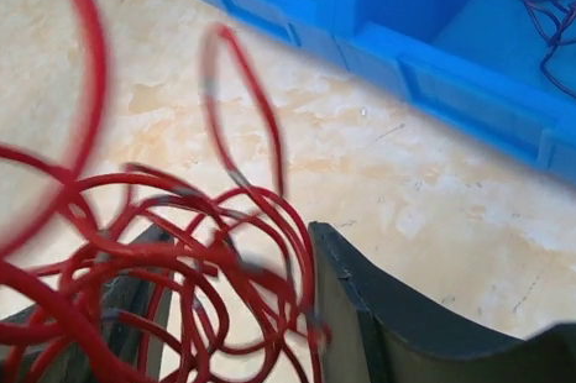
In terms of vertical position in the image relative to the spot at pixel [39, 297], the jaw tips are further up.
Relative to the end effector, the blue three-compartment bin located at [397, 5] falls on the right.
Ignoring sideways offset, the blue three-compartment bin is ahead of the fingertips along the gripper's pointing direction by 5.9 in.
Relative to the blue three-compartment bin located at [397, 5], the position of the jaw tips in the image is lower.
